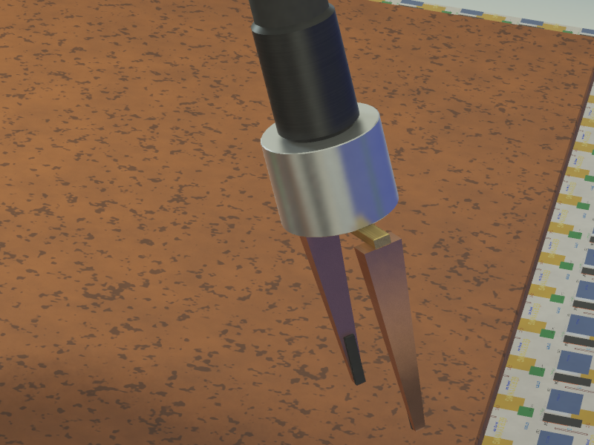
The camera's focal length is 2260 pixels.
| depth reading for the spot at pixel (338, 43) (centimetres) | 116 |
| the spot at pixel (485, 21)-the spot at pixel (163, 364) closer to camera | spot at pixel (163, 364) |
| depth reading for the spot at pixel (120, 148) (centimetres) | 224 |
